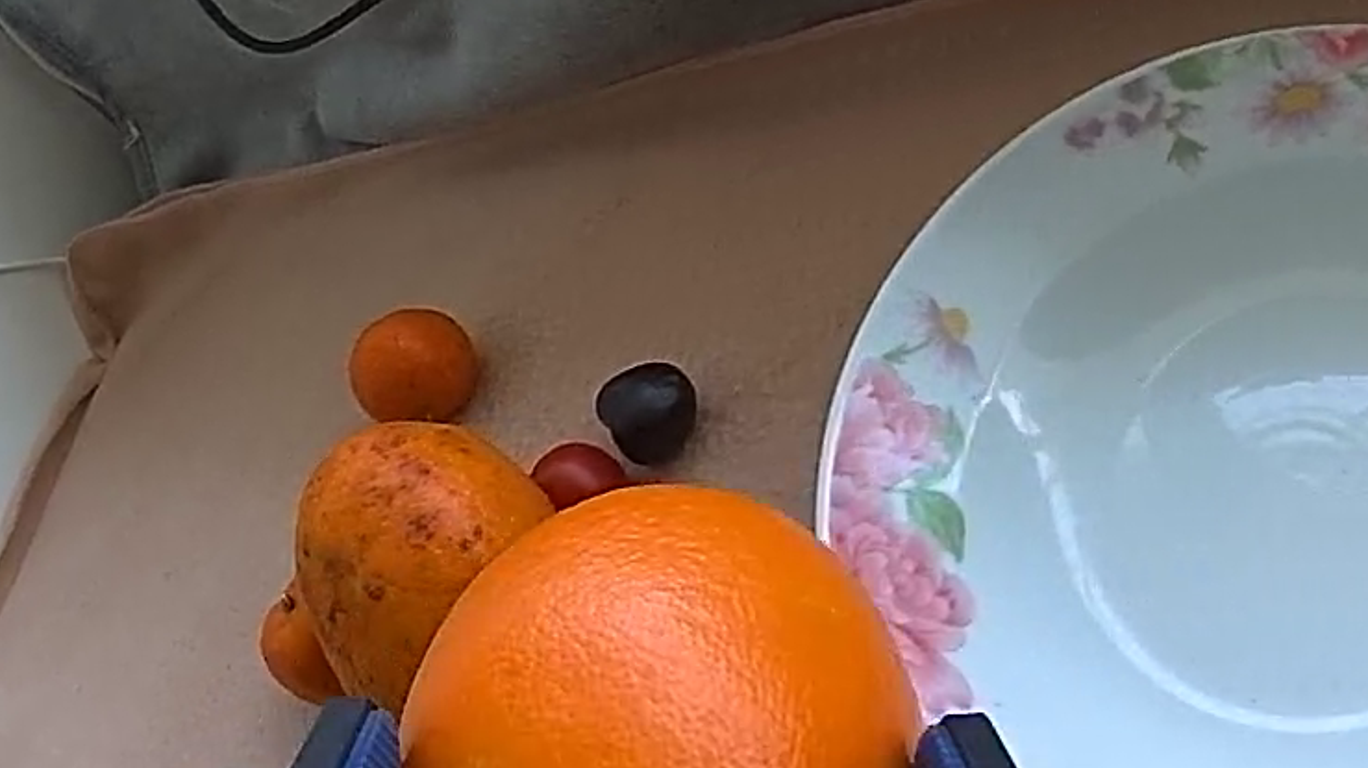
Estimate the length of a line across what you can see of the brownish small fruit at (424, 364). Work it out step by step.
True span ≈ 3.9 cm
Edges: (348, 364), (480, 364)
Span in pixels = 480 - 348 = 132 px
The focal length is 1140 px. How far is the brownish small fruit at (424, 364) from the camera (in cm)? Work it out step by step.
Distance from the camera = focal length * true span / span in pixels = 1140 * 3.9 / 132 = 33.7 cm
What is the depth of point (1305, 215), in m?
0.199
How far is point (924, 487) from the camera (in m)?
0.210
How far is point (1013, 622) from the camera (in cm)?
19.4
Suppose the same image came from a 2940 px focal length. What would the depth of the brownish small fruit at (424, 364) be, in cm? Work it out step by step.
Distance from the camera = focal length * true span / span in pixels = 2940 * 3.9 / 132 = 86.9 cm
